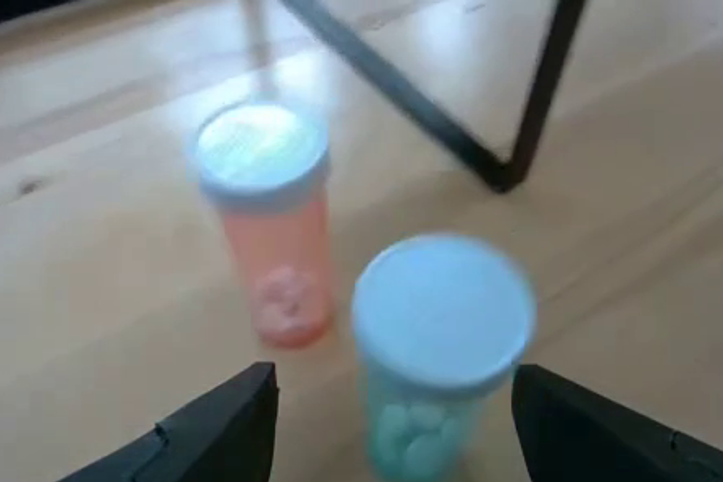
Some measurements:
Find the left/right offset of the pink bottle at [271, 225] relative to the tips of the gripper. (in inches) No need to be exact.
left: 1 inch
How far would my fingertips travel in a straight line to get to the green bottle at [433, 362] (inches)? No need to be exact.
approx. 1 inch
